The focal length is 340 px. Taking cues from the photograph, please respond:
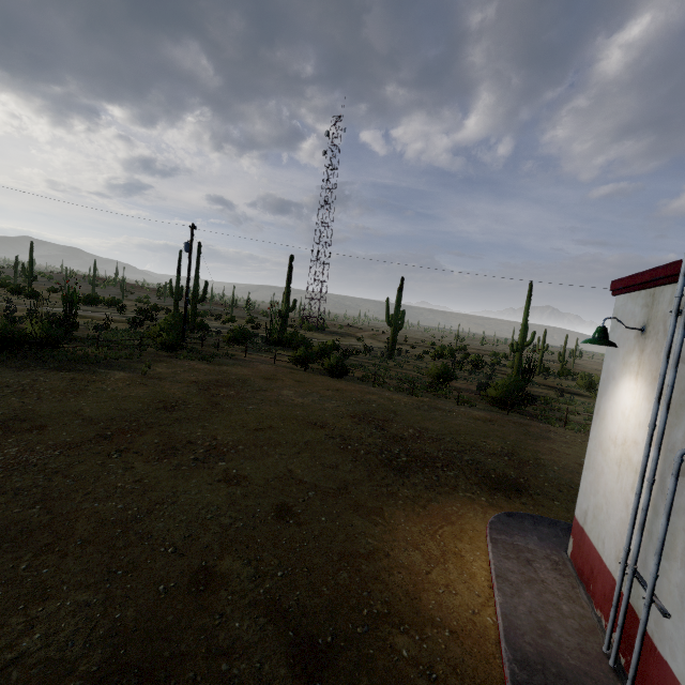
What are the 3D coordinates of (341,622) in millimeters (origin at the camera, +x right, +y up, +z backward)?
(-7, -3572, -4371)

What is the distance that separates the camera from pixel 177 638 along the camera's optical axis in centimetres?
394

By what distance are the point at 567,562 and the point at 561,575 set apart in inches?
19.6

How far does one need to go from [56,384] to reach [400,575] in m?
13.5

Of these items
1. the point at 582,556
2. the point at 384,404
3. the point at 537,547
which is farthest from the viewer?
the point at 384,404

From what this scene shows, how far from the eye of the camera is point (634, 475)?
4.59 metres

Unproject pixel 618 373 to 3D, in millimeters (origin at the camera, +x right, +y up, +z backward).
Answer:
(4407, -488, -5477)

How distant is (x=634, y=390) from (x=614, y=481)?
1.38m

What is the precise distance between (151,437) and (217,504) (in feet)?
12.5

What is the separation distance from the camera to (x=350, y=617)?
4.46 meters

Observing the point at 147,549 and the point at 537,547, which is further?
the point at 537,547

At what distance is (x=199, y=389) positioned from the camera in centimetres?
1456

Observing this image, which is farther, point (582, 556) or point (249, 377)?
point (249, 377)

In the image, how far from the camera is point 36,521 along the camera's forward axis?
5.48 metres

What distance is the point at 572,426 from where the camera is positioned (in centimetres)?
1650

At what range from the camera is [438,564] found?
571 cm

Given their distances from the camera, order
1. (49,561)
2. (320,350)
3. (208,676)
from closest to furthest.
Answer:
1. (208,676)
2. (49,561)
3. (320,350)

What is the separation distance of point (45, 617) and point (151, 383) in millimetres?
11599

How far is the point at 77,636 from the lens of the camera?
3.79 meters

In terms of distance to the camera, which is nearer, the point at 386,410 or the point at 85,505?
the point at 85,505

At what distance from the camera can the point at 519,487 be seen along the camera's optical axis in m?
9.00

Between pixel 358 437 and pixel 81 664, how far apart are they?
8.19 meters

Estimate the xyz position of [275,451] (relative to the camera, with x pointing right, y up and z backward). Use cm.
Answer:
(-179, -290, -915)
